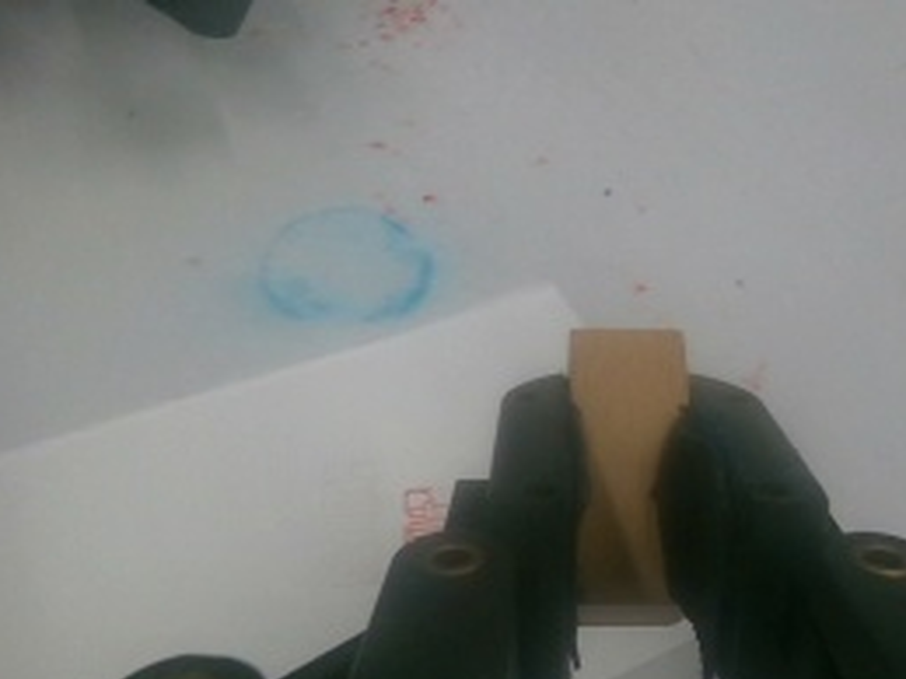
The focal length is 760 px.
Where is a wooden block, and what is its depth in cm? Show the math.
Position in the image: (627, 460)
Edges: (629, 330), (629, 624)
Size in pixels = 624 - 330 = 294 px
Physical size: about 3.8 cm
Distance from the camera = focal length * physical size / size in pixels = 760 * 3.8 / 294 = 9.8 cm
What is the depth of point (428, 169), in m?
0.243
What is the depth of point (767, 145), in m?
0.268
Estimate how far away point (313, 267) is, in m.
0.217
